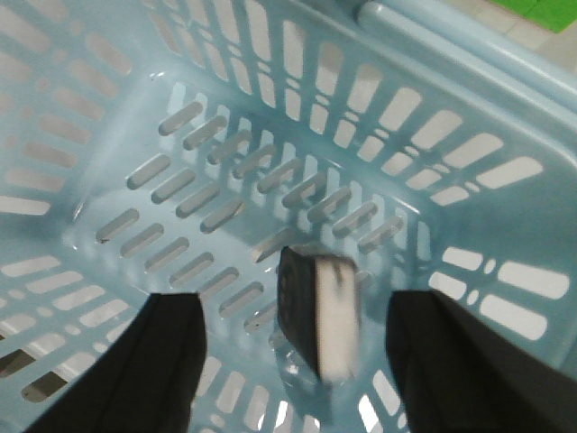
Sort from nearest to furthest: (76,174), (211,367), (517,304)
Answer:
(517,304) → (211,367) → (76,174)

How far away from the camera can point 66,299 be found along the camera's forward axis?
27.8 cm

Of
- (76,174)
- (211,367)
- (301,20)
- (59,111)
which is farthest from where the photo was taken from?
(76,174)

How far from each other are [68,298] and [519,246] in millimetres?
260

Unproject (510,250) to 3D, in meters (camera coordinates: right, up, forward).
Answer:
(0.113, -0.022, 0.225)

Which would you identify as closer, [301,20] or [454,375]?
[454,375]

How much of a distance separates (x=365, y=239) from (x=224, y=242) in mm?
106

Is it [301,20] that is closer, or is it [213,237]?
[301,20]

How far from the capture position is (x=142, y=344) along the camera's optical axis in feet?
0.295

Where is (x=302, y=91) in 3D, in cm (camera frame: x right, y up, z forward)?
(1.0, 6.6, 25.6)

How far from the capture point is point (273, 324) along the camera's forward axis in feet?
1.085

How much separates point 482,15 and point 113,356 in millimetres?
360

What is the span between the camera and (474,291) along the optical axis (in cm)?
24.5

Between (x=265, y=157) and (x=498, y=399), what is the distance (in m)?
0.277

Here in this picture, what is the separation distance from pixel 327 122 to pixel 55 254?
0.703ft

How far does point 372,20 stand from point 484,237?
0.483 feet

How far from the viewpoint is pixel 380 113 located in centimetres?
22.5

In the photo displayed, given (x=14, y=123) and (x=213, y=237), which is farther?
(x=213, y=237)

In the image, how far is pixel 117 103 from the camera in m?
0.327

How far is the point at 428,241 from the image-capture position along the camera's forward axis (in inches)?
12.90

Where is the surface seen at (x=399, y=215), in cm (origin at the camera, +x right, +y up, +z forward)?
(8.5, -0.7, 33.3)

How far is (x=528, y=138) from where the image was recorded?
0.565 ft

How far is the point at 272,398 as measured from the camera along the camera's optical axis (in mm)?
308
